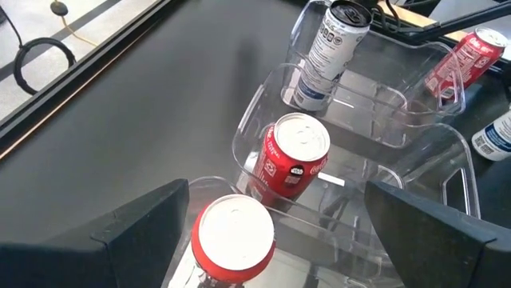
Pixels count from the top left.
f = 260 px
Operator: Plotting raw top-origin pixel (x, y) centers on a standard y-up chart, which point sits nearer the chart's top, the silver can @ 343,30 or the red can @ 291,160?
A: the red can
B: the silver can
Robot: A
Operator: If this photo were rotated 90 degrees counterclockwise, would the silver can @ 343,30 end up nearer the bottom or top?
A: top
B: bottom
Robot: A
